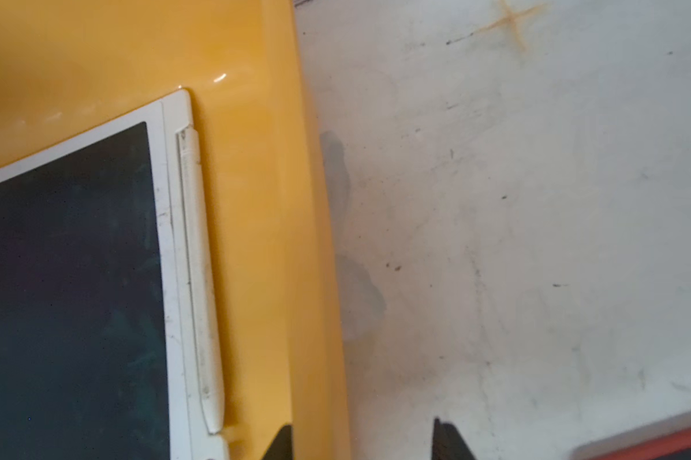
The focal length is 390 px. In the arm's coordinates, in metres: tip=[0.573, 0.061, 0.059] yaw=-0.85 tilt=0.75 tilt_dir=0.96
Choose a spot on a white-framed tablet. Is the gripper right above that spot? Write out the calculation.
White-framed tablet: at (21, 355)
Spot straight below the gripper: (369, 440)
Offset right in the picture ≈ -0.158 m
Offset up in the picture ≈ 0.014 m
Picture right, in the arm's axes = (cos(yaw), sin(yaw)) = (cos(-0.85), sin(-0.85)) = (0.660, -0.751)
Picture up, in the arm's axes = (-sin(yaw), cos(yaw)) = (0.751, 0.660)
Move = offset right × picture right + offset up × picture up = -0.158 × (0.660, -0.751) + 0.014 × (0.751, 0.660) = (-0.094, 0.128) m
Target = tip + move = (0.573, 0.061) + (-0.094, 0.128) = (0.479, 0.189) m
Distance to move = √((-0.094)² + 0.128²) = 0.159 m
Lined up (within 0.02 m)? 0.159 ≥ 0.02, so no
